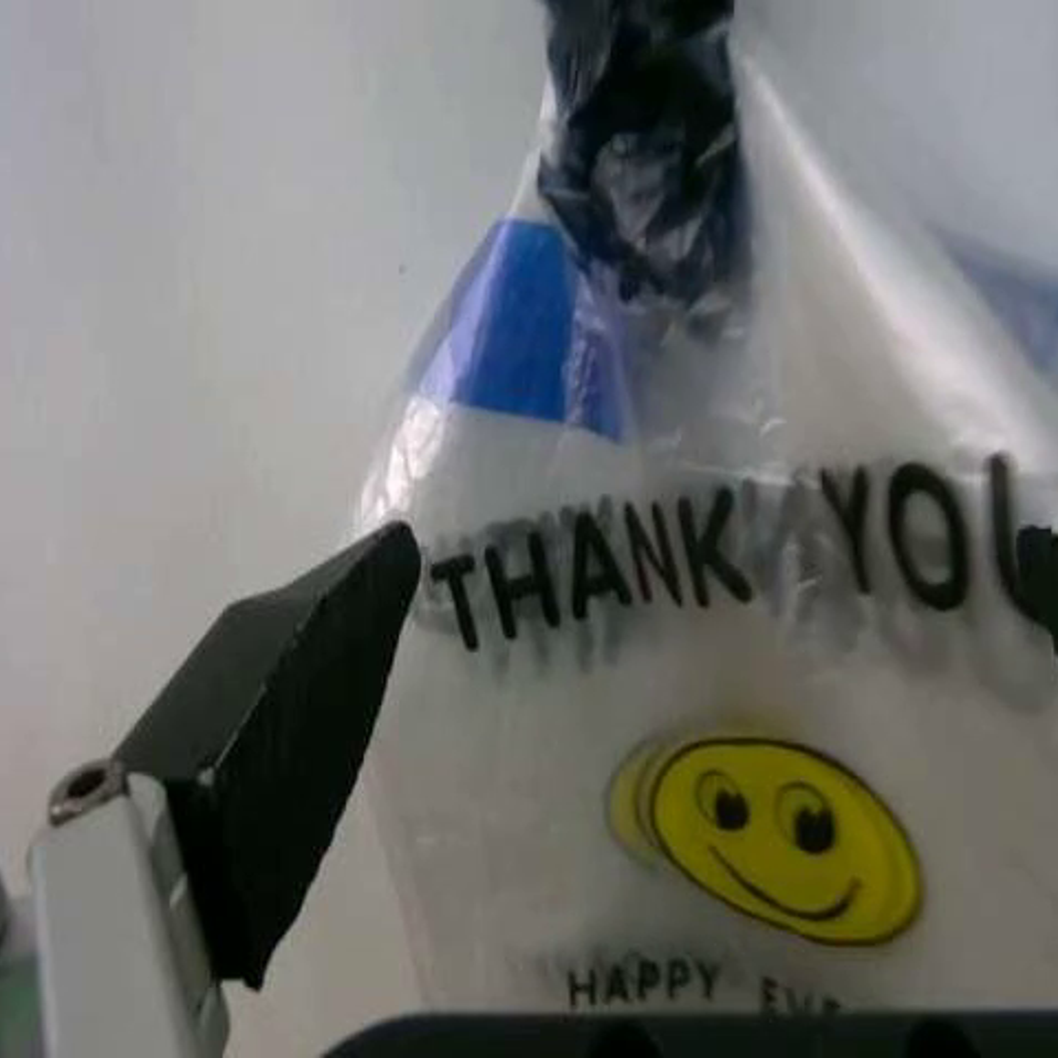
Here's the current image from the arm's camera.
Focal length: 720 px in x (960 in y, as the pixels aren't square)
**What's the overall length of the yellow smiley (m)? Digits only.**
0.111

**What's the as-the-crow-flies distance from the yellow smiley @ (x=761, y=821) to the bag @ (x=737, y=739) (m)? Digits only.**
0.024

